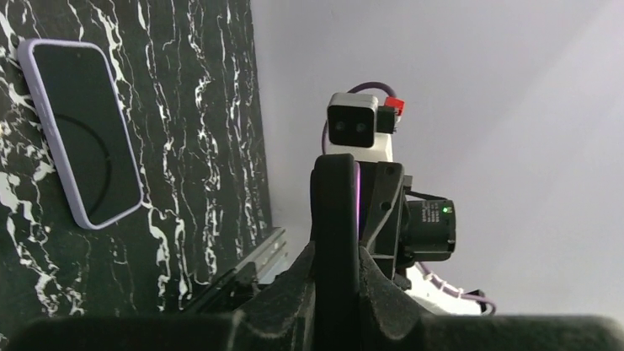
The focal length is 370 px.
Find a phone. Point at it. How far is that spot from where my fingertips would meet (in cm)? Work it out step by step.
Where the fingertips would meet: pixel (337, 249), depth ≈ 14.9 cm
Phone: pixel (65, 65), depth ≈ 28.3 cm
Ahead = object depth - fingertip depth = 28.3 - 14.9 = 13.4 cm
Right of the fingertips ≈ -21.6 cm
Down from the fingertips ≈ -12.8 cm
Total distance = √(ahead² + right² + down²) = √(13.4² + (-21.6)² + (-12.8)²) = 28.5 cm
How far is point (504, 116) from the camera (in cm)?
71.1
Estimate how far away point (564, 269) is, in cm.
76.9
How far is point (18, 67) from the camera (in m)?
0.259
